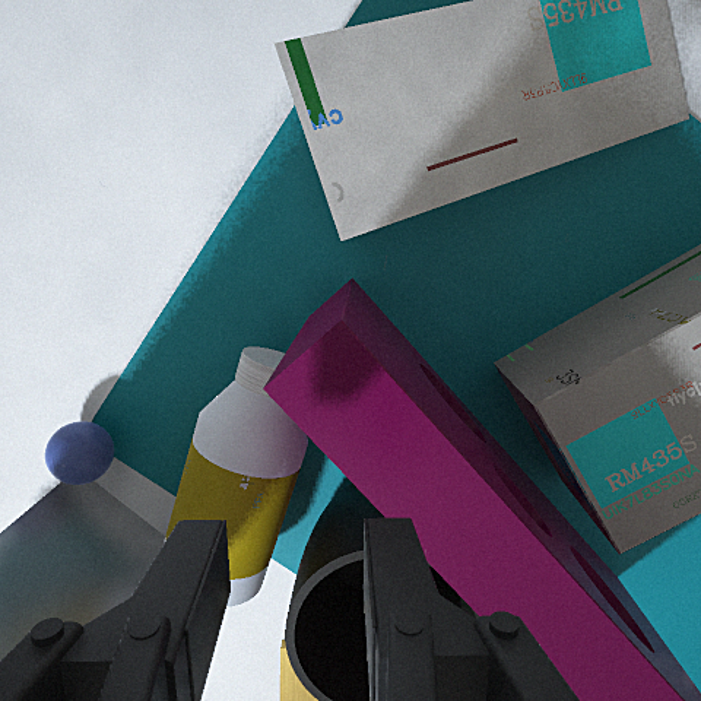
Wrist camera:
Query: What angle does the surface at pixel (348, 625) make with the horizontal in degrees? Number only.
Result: 84
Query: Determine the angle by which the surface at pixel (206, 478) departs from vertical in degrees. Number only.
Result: 63
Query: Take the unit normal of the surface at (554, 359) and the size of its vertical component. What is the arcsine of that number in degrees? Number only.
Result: 0
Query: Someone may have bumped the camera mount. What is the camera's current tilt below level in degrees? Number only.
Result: 77
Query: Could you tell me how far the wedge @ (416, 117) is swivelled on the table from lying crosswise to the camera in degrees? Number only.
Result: 19
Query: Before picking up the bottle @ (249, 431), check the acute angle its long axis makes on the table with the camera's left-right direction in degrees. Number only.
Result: 72
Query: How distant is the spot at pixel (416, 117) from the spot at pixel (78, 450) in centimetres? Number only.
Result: 20.8
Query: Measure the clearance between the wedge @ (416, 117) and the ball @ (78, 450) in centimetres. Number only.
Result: 15.1
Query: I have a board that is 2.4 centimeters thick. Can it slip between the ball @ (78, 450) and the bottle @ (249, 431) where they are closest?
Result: Yes
